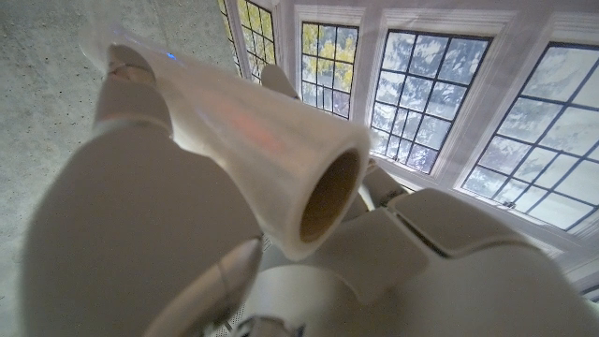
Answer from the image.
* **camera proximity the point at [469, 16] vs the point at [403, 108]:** the point at [469, 16]
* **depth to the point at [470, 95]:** 38cm
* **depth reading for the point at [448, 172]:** 47cm
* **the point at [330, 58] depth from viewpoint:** 53cm
